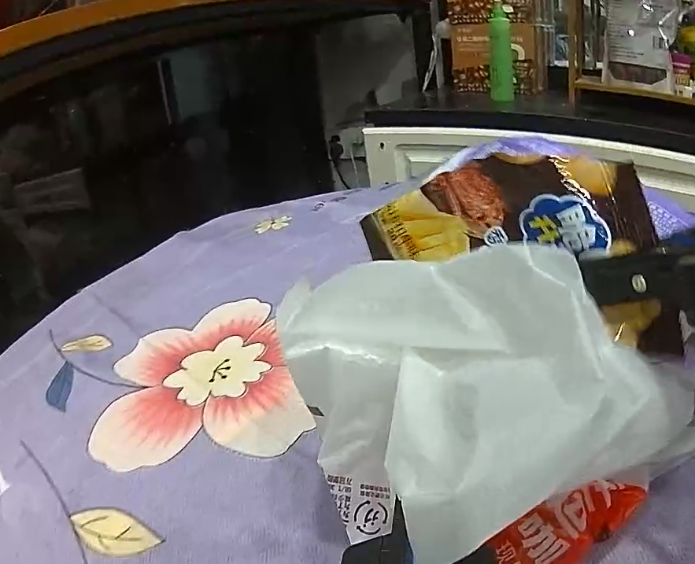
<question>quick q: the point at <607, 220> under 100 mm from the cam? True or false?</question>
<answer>False.</answer>
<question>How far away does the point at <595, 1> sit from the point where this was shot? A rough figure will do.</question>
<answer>766 mm.</answer>
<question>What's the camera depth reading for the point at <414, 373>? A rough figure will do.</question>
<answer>116 mm.</answer>
